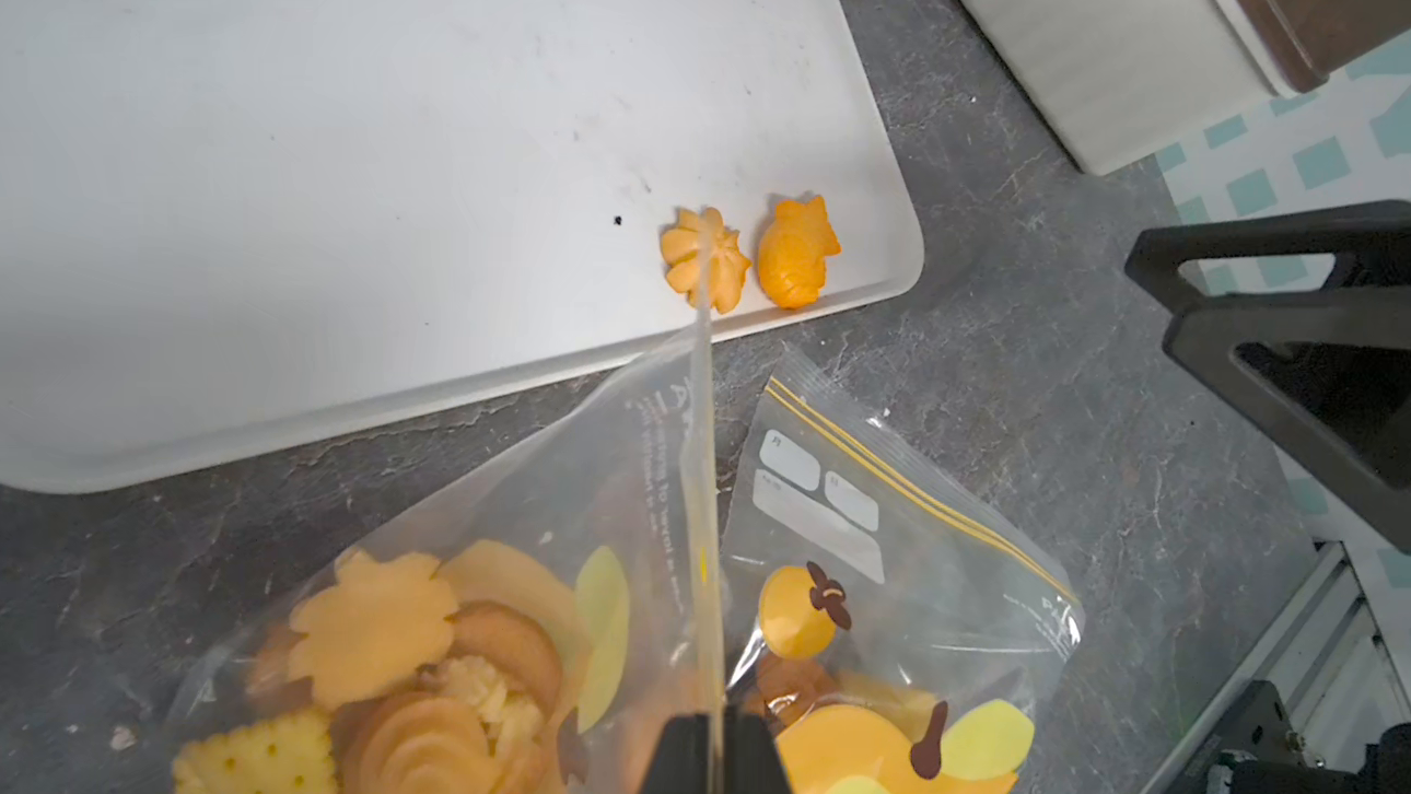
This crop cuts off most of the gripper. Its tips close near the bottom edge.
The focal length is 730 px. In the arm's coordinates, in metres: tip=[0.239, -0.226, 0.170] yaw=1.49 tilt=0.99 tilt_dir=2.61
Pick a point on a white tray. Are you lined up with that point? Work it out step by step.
White tray: at (322, 10)
Where the gripper would land if lowered vertically: (472, 712)
Offset right in the picture ≈ -0.063 m
Offset up in the picture ≈ 0.208 m
Picture right, in the arm's axes = (cos(yaw), sin(yaw)) = (cos(1.49), sin(1.49)) = (0.081, 0.997)
Picture up, in the arm's axes = (-sin(yaw), cos(yaw)) = (-0.997, 0.081)
Move = offset right × picture right + offset up × picture up = -0.063 × (0.081, 0.997) + 0.208 × (-0.997, 0.081) = (-0.212, -0.046) m
New position = tip + move = (0.239, -0.226) + (-0.212, -0.046) = (0.027, -0.272) m
Length of the move = √((-0.212)² + (-0.046)²) = 0.217 m
Lined up (within 0.02 m)? 0.217 ≥ 0.02, so no
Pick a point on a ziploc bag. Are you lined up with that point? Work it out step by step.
Ziploc bag: at (862, 666)
Where the gripper would land if lowered vertically: (472, 712)
Offset right in the picture ≈ 0.131 m
Offset up in the picture ≈ 0.009 m
Picture right, in the arm's axes = (cos(yaw), sin(yaw)) = (cos(1.49), sin(1.49)) = (0.081, 0.997)
Picture up, in the arm's axes = (-sin(yaw), cos(yaw)) = (-0.997, 0.081)
Move = offset right × picture right + offset up × picture up = 0.131 × (0.081, 0.997) + 0.009 × (-0.997, 0.081) = (0.002, 0.131) m
New position = tip + move = (0.239, -0.226) + (0.002, 0.131) = (0.241, -0.095) m
Length of the move = √(0.002² + 0.131²) = 0.131 m
Lined up (within 0.02 m)? 0.131 ≥ 0.02, so no
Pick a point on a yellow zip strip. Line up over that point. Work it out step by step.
Yellow zip strip: at (869, 460)
Where the gripper would land if lowered vertically: (472, 712)
Offset right in the picture ≈ 0.179 m
Offset up in the picture ≈ 0.088 m
Picture right, in the arm's axes = (cos(yaw), sin(yaw)) = (cos(1.49), sin(1.49)) = (0.081, 0.997)
Picture up, in the arm's axes = (-sin(yaw), cos(yaw)) = (-0.997, 0.081)
Move = offset right × picture right + offset up × picture up = 0.179 × (0.081, 0.997) + 0.088 × (-0.997, 0.081) = (-0.073, 0.186) m
New position = tip + move = (0.239, -0.226) + (-0.073, 0.186) = (0.166, -0.040) m
Length of the move = √((-0.073)² + 0.186²) = 0.200 m
Lined up to begin with (within 0.02 m)? 0.200 ≥ 0.02, so no
